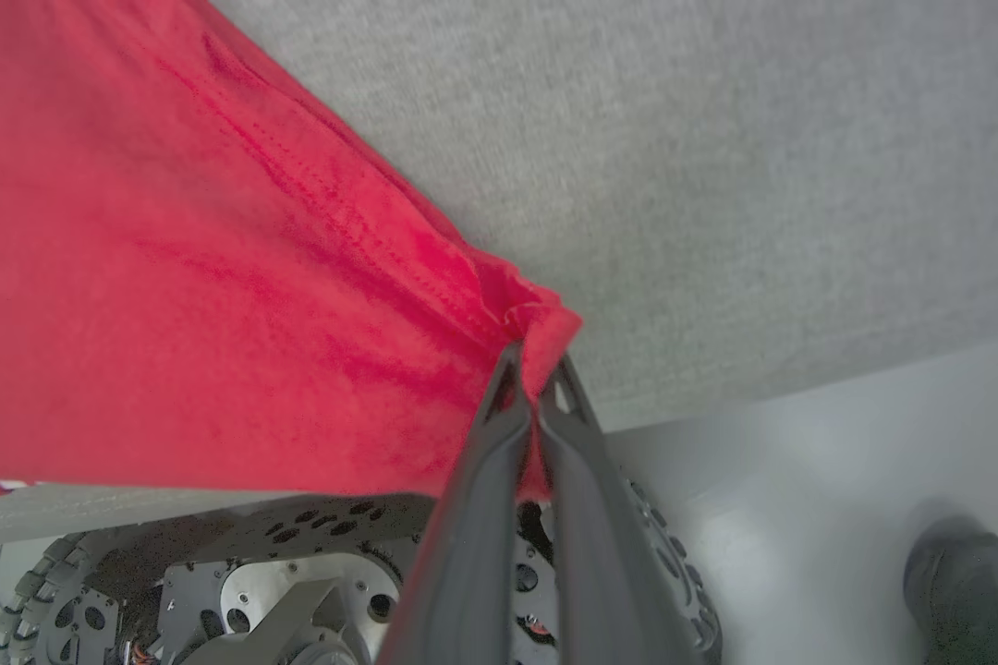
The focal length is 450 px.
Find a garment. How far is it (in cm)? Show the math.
Pixel: (231, 321)
Opposite edges: (259, 51), (259, 488)
Apparent size = 488 - 51 = 437 px
Real size: about 12.9 cm
Depth = focal length * real size / apparent size = 450 * 12.9 / 437 = 13.3 cm
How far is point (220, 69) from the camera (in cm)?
11.7
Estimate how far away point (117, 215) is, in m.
0.130
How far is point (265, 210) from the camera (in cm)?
12.7
